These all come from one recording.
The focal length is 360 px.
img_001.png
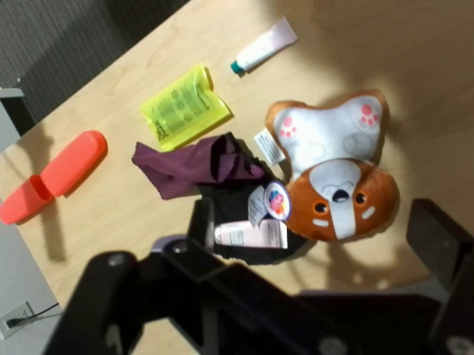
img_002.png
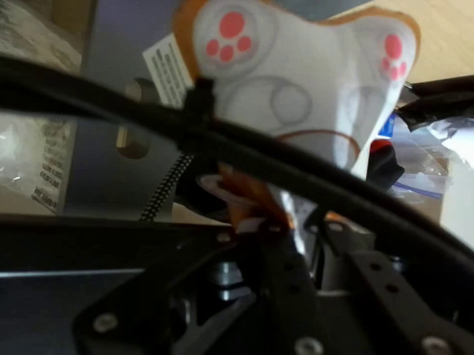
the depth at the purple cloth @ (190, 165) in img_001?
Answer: 35.2 cm
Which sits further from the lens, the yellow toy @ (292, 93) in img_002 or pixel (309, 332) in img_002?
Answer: the yellow toy @ (292, 93) in img_002
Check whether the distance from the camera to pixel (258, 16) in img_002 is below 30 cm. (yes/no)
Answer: yes
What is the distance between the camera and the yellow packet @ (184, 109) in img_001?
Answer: 38.5 cm
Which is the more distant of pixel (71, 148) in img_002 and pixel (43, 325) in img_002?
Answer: pixel (71, 148) in img_002
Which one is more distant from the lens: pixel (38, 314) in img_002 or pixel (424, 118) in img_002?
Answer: pixel (424, 118) in img_002
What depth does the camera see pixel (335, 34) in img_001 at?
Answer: 32.7 cm
